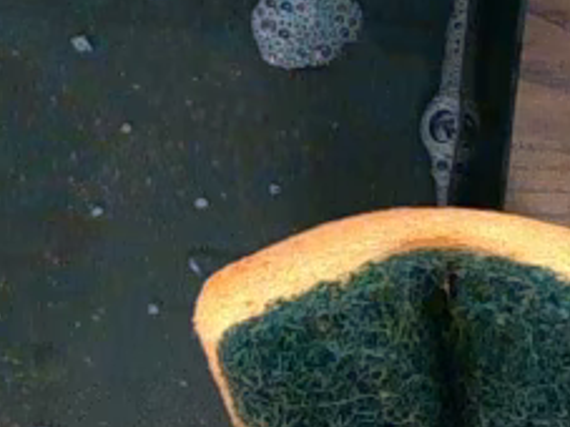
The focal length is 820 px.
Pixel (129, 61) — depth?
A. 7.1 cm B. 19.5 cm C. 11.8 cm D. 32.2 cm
B. 19.5 cm
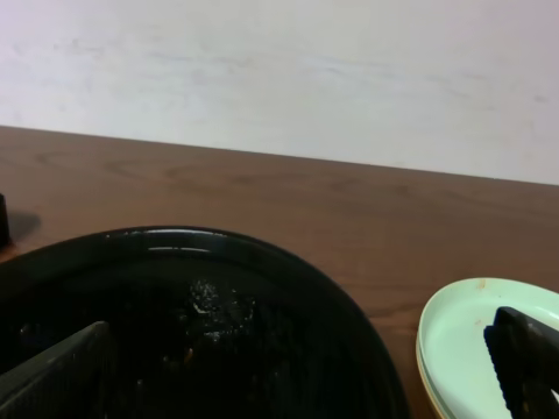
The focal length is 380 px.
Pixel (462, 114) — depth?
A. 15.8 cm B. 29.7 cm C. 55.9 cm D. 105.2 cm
C. 55.9 cm
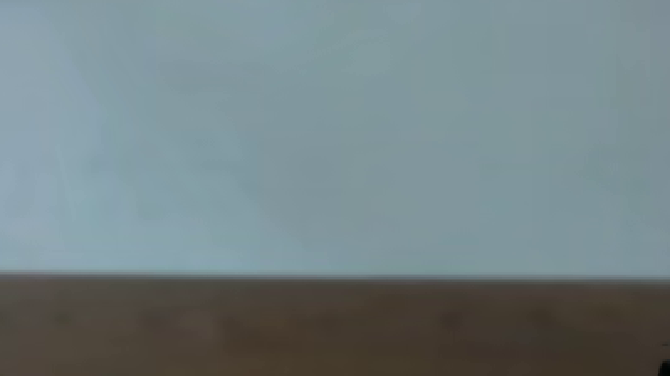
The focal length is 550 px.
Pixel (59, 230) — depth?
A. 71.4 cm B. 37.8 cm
A. 71.4 cm
